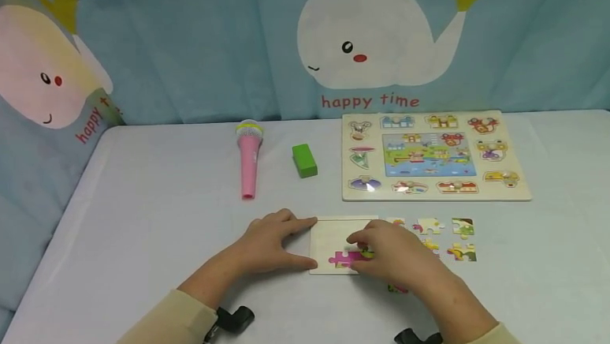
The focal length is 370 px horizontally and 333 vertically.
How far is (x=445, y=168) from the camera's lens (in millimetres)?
645

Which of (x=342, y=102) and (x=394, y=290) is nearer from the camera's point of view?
(x=394, y=290)

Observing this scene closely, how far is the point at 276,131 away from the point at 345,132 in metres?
0.133

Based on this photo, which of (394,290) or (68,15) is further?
(68,15)

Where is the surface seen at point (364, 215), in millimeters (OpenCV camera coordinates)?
(97, 80, 598)

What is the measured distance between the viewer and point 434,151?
67.3 centimetres

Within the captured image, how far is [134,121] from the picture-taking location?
78.0 cm

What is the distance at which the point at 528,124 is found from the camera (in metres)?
0.700

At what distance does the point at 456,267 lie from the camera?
53.1cm

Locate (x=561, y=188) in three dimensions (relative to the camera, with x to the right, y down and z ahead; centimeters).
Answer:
(41.3, 3.0, 59.8)

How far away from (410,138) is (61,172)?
0.645 metres

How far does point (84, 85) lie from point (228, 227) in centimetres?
43.9

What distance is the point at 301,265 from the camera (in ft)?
1.741

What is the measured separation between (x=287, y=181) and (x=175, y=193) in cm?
20.8

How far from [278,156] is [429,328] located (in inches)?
15.84

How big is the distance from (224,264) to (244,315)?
94mm

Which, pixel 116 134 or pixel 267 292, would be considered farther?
pixel 116 134

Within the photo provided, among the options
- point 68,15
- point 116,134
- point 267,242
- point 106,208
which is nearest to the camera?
point 267,242

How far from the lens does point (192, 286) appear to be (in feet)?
1.440

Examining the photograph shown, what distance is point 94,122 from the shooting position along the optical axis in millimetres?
749

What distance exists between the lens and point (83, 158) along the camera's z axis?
2.364ft

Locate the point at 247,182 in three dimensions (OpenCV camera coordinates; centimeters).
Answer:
(-10.1, 2.1, 64.3)

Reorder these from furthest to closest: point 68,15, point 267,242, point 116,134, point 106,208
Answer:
point 116,134, point 106,208, point 68,15, point 267,242
